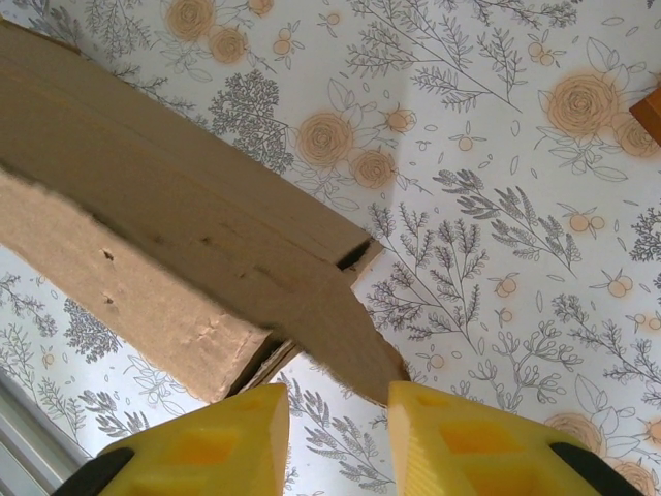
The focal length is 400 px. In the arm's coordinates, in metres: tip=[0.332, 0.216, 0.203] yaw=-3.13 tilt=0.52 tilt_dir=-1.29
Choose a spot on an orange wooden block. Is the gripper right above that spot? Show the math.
Orange wooden block: pixel (646, 111)
Where the gripper would land: (377, 316)
Error right in the image ≈ 0.169 m
Error up in the image ≈ 0.126 m
Image right, in the arm's axes = (cos(yaw), sin(yaw)) = (cos(-3.13), sin(-3.13)) = (-1.000, -0.012)
Image up, in the arm's axes = (-sin(yaw), cos(yaw)) = (0.012, -1.000)
Move = error right * image right + error up * image up = 0.169 * (-1.000, -0.012) + 0.126 * (0.012, -1.000) = (-0.167, -0.128) m
New position = tip + move = (0.332, 0.216) + (-0.167, -0.128) = (0.165, 0.088) m
Distance to move = sqrt((-0.167)^2 + (-0.128)^2) = 0.210 m
Lined up (within 0.02 m)? 0.210 >= 0.02, so no
